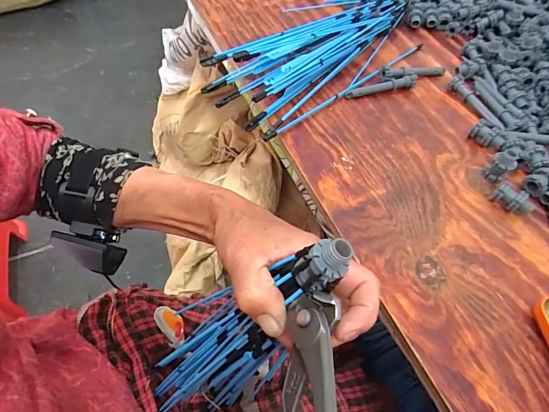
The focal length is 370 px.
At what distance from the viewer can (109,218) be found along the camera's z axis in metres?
0.33

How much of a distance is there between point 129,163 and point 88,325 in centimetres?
21.7

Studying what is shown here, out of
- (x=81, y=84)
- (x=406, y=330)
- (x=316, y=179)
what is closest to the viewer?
(x=406, y=330)

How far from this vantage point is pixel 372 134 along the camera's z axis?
17.45 inches

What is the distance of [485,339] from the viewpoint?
12.46 inches

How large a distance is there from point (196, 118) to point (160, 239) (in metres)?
0.52

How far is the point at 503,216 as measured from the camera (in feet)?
1.28

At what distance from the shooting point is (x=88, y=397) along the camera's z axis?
364 mm

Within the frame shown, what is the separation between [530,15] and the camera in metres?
0.56

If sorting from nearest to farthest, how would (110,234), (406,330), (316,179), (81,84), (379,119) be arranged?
(406,330), (110,234), (316,179), (379,119), (81,84)

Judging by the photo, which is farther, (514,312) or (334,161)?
(334,161)

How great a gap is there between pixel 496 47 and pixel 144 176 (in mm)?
519

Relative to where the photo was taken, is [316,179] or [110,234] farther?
[316,179]

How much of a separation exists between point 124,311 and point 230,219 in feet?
0.89

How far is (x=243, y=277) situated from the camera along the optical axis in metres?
0.22

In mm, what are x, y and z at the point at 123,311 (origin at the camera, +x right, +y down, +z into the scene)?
(-186, 130, 450)

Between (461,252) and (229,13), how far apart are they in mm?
484

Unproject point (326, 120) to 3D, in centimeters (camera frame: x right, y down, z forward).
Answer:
(6.4, -10.6, 45.5)

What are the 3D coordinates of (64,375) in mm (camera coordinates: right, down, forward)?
(-214, 173, 374)

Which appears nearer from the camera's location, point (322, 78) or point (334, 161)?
point (334, 161)

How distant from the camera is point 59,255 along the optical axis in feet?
3.80

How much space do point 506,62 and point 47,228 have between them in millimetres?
1277

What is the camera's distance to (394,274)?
34.3 cm
